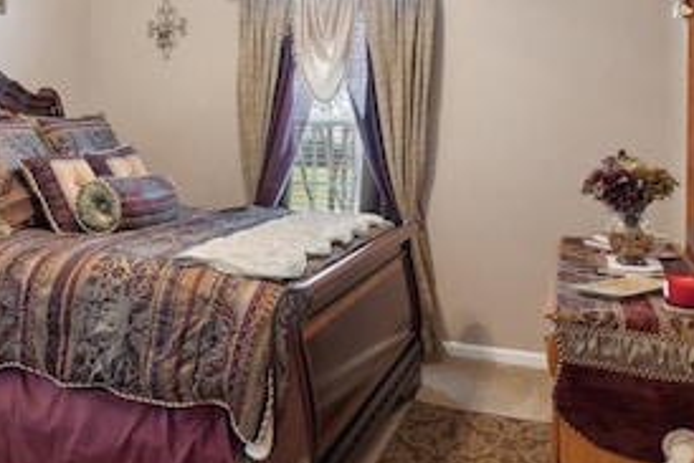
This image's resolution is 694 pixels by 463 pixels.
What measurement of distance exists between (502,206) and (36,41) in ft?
10.00

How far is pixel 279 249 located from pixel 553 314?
3.36 ft

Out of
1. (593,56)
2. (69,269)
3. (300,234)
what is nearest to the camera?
(69,269)

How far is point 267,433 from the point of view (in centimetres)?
219

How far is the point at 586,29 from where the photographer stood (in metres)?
3.88

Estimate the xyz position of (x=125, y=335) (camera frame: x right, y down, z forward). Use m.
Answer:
(-0.74, 0.33, 2.35)

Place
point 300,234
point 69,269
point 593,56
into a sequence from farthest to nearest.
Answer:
point 593,56 → point 300,234 → point 69,269

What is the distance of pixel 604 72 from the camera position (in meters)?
3.89

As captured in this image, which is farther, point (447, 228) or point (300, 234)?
point (447, 228)

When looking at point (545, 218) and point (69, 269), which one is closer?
point (69, 269)

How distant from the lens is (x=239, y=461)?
2254 mm

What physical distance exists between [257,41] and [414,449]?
8.31 feet

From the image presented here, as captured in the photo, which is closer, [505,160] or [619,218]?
[619,218]

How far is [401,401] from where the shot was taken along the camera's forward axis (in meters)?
3.49

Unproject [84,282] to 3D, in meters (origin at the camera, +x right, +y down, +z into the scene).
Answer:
(-0.91, 0.17, 2.43)

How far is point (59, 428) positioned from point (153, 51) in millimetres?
2938

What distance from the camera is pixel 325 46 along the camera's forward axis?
4.19 metres

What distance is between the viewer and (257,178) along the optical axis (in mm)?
4466

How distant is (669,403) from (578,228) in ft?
6.89

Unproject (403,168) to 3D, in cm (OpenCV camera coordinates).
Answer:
(31, -39, 415)

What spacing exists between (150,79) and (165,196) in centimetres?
159

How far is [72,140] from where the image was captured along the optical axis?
372 cm

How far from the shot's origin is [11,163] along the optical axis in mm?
3142
